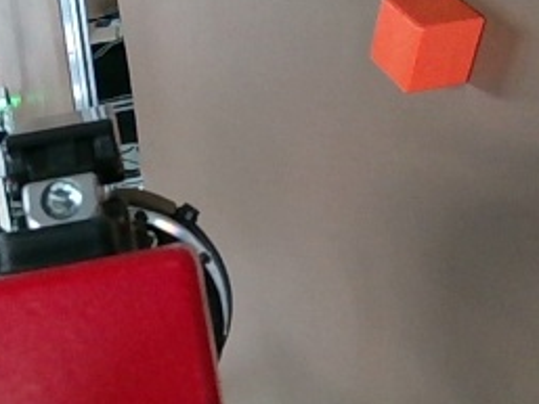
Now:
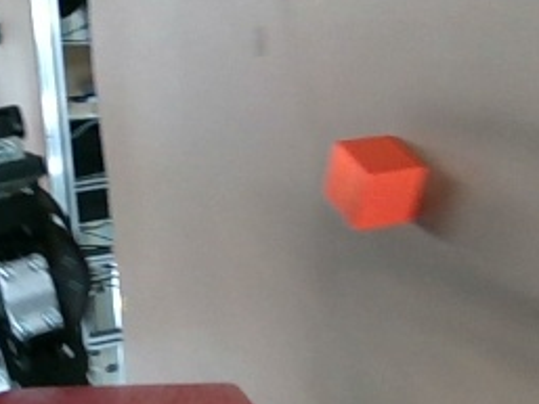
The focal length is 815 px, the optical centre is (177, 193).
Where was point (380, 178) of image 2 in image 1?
[434, 32]
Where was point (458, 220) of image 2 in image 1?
[522, 73]
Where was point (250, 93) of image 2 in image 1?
out of view
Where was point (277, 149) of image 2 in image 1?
[314, 26]
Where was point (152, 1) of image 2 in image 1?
out of view
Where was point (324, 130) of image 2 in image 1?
out of view
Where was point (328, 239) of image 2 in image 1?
[371, 117]
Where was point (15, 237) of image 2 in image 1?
moved
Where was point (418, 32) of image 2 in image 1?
out of view
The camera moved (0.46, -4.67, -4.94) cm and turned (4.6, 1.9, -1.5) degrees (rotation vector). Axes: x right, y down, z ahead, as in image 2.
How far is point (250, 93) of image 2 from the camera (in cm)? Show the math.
Same point in image 1: out of view, so can't triangulate
Estimated depth: about 84.8 cm
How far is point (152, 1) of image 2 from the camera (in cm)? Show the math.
Same point in image 1: out of view, so can't triangulate
Estimated depth: about 111.7 cm
